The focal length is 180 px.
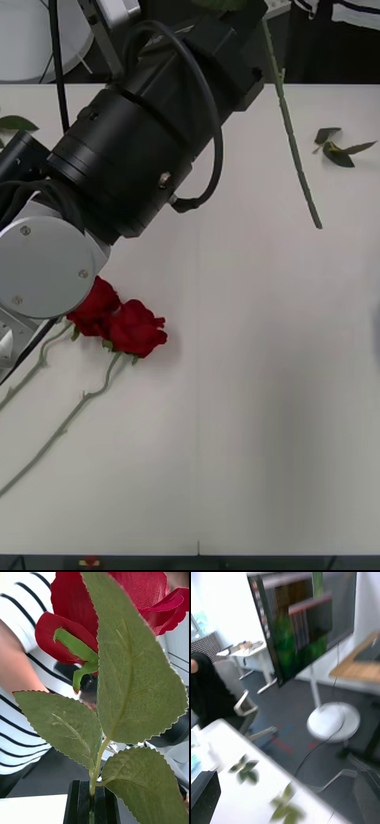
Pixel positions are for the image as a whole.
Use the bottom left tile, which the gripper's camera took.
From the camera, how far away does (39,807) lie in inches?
25.35

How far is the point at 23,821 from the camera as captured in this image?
55.0cm

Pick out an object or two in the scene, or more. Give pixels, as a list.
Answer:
- deep-red fake rose (121, 599)

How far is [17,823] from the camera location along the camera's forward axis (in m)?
0.527

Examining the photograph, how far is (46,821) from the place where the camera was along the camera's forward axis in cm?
62.3

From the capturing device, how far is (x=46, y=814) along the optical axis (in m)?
0.644
